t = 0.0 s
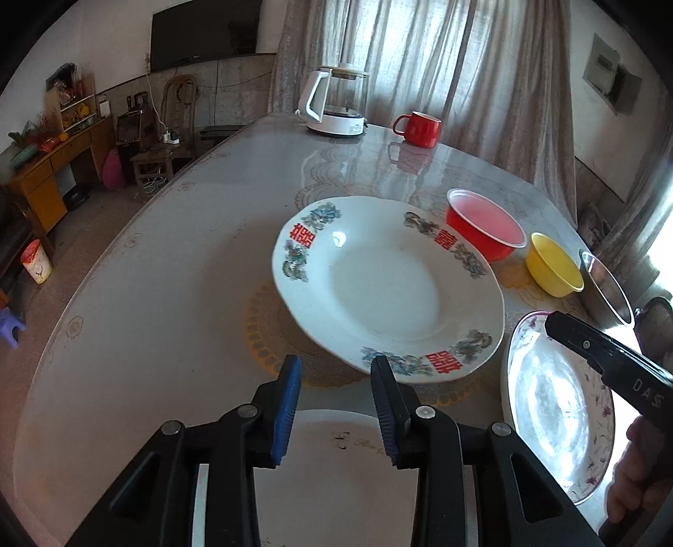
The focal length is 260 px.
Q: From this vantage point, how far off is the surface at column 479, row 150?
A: 53.7 in
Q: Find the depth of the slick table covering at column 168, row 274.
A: 8.1 in
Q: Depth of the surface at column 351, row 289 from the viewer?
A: 8.4 in
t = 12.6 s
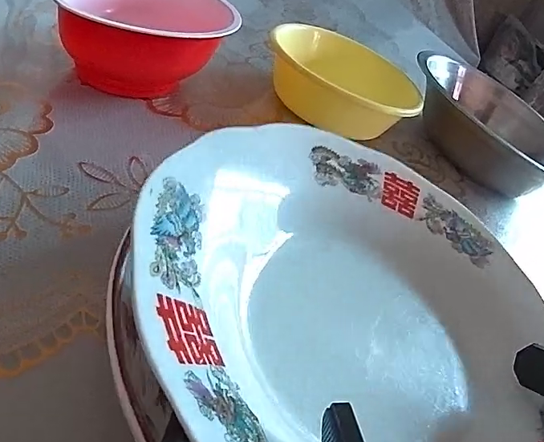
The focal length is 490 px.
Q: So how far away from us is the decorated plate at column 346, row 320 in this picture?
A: 7.5 in
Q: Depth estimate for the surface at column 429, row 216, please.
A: 9.3 in
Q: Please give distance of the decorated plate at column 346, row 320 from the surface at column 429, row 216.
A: 3.1 in
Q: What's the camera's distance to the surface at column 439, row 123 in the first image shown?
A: 20.4 in
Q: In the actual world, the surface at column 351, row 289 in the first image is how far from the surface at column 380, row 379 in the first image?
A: 4.8 in
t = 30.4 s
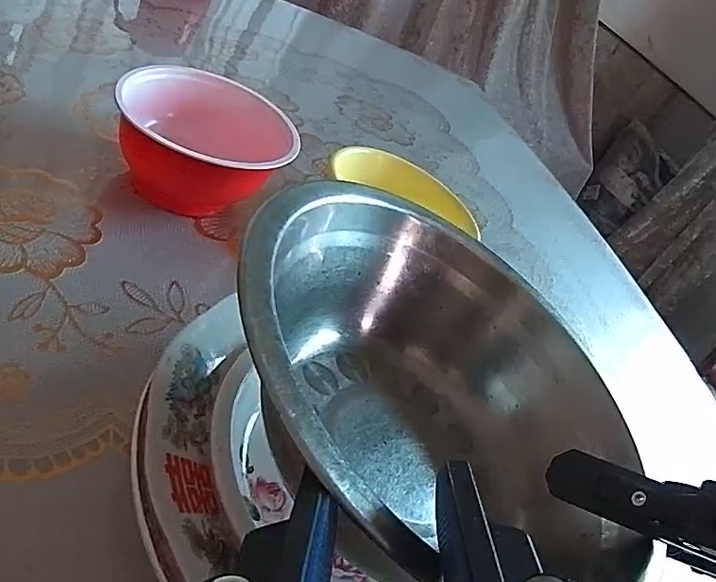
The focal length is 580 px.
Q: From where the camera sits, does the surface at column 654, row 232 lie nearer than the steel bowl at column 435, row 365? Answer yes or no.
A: No
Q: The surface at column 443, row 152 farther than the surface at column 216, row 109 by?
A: 10.4 in
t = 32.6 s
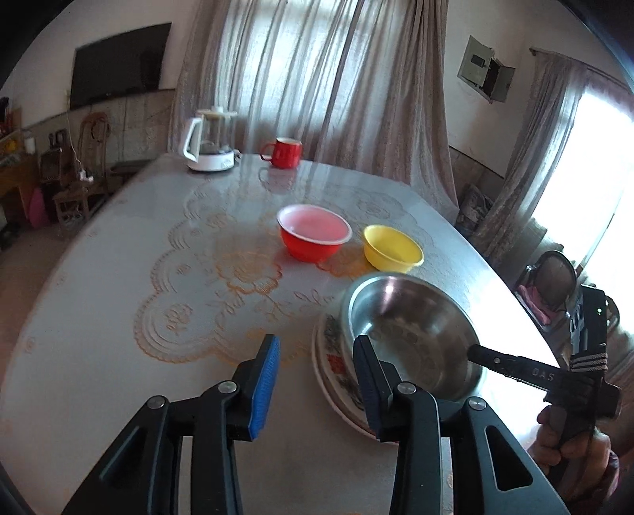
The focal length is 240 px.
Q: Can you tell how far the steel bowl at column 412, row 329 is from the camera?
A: 9.8 in
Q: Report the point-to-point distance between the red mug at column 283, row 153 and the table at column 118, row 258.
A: 20.8 in
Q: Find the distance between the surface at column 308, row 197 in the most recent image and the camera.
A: 21.3 in
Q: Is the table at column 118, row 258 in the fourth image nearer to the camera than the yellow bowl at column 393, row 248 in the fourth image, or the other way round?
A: The table
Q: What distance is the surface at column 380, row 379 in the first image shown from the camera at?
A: 3.8 in
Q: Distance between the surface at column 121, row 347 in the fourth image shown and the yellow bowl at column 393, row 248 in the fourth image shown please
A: 17.1 in
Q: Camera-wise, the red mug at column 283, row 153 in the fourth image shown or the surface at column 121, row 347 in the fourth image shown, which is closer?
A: The surface at column 121, row 347 in the fourth image shown
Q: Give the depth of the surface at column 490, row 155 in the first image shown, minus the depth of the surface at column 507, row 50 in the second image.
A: -39.8 in
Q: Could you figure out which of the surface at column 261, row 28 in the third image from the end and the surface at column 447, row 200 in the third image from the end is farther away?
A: The surface at column 261, row 28 in the third image from the end
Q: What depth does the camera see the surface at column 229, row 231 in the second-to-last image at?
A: 12.9 in
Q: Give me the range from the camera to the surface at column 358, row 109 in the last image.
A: 58.6 in
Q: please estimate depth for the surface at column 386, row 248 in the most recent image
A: 16.8 in
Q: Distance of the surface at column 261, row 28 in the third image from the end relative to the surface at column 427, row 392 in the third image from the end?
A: 14.5 in
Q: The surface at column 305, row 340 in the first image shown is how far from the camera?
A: 7.4 in
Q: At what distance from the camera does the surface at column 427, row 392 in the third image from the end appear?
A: 7.1 in
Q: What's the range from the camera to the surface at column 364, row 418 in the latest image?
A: 6.3 in
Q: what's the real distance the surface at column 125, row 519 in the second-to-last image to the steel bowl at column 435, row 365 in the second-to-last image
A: 4.8 in
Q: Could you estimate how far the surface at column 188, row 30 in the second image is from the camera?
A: 12.1 in
